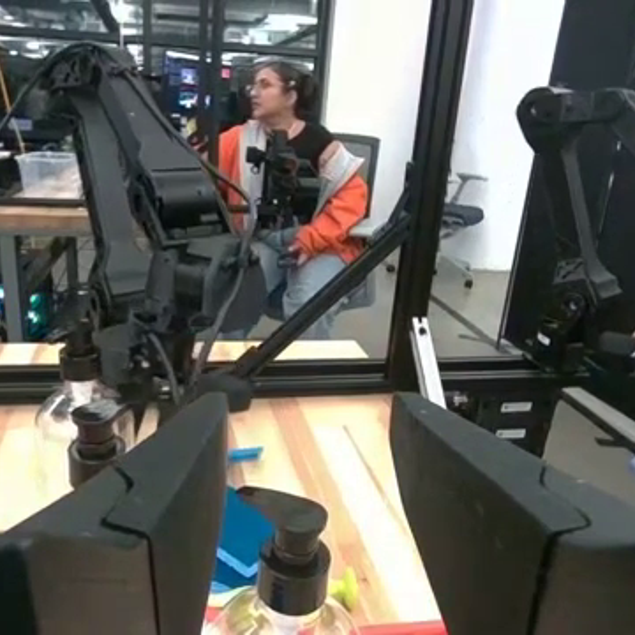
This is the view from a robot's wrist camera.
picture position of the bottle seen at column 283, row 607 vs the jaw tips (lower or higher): Lower.
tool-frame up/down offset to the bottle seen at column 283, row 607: 13 centimetres down.
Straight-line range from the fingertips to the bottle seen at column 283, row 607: 16 centimetres.
